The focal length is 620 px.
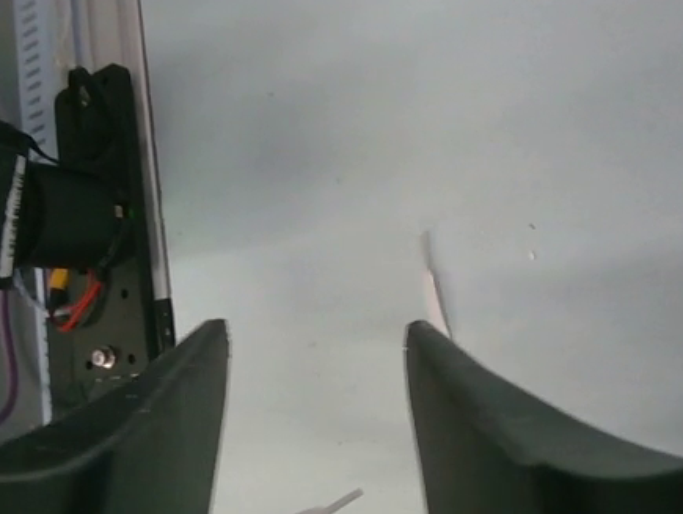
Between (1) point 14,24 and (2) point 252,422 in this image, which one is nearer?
(2) point 252,422

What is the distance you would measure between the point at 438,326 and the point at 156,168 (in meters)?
0.206

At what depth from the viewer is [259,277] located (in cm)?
33.7

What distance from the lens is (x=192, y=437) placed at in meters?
0.103

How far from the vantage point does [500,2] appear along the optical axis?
10.85 inches

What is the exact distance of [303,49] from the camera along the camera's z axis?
1.078 ft

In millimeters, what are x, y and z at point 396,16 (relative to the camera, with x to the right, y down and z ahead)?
(27, -117, 301)

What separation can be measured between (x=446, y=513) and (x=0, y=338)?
44.8 centimetres

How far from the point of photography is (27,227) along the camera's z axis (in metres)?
0.317

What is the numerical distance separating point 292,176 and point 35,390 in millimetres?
258

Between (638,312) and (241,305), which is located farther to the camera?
(241,305)

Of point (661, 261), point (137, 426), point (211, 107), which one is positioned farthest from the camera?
point (211, 107)

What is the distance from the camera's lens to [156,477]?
8.3cm

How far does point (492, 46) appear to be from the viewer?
0.277 metres

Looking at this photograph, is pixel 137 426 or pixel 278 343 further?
pixel 278 343

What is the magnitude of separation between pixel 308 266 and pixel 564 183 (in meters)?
0.132

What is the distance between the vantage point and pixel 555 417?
8.8 cm

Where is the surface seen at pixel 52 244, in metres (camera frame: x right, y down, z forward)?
(-0.161, -0.007, 0.335)

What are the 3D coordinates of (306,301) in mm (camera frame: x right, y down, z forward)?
(-18, 23, 321)

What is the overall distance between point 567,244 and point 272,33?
196 mm

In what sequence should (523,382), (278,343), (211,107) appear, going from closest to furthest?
(523,382), (278,343), (211,107)

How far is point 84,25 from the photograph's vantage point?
0.419 metres

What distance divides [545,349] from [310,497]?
5.66 inches
